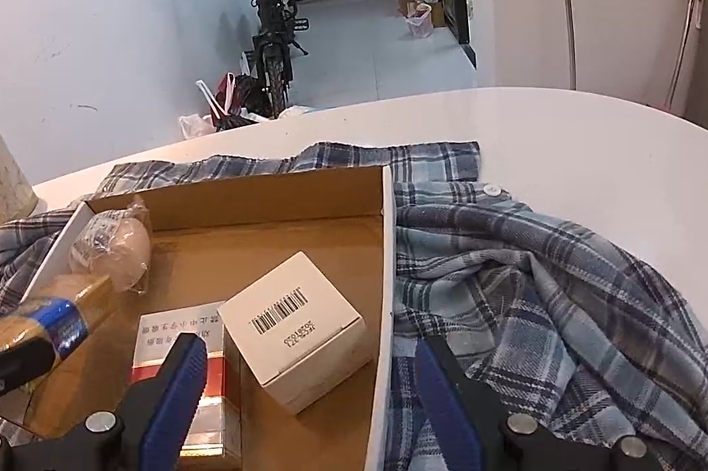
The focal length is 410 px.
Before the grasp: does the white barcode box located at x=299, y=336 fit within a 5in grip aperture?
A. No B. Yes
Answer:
B. Yes
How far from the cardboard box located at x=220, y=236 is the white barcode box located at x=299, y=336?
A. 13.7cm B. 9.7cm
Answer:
A. 13.7cm
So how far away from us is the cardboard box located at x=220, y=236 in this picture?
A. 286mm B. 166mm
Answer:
A. 286mm
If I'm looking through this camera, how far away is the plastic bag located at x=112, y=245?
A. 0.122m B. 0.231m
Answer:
B. 0.231m
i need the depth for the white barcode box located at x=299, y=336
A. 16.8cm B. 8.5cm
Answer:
A. 16.8cm
